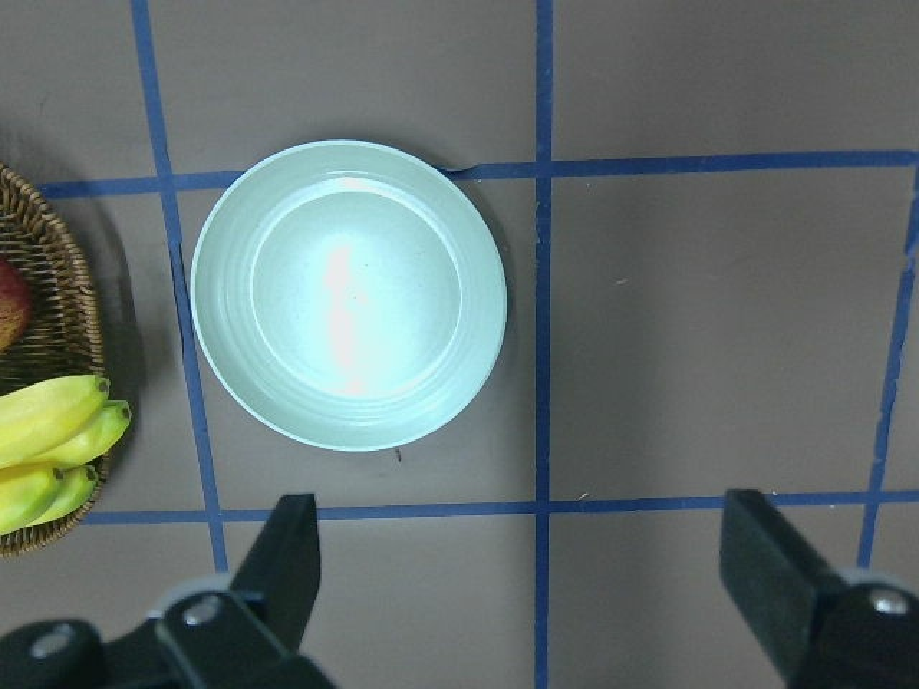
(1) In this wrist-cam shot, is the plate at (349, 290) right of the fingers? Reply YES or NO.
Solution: NO
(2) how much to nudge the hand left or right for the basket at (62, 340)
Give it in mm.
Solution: left: 285 mm
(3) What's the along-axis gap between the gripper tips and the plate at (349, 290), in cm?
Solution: ~28.3 cm
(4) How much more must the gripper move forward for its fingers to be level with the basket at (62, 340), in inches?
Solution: ~10.8 in
